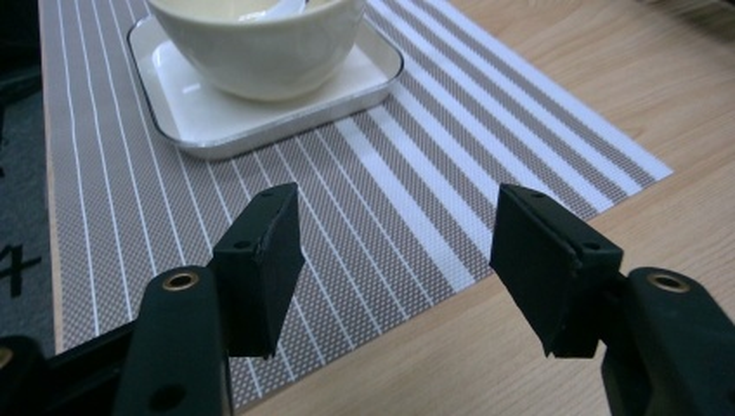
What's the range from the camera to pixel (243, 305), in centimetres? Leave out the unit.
7.7

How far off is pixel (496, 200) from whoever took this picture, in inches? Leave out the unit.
7.7

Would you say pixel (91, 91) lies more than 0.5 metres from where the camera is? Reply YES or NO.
NO.

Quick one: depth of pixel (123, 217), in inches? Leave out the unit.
7.3

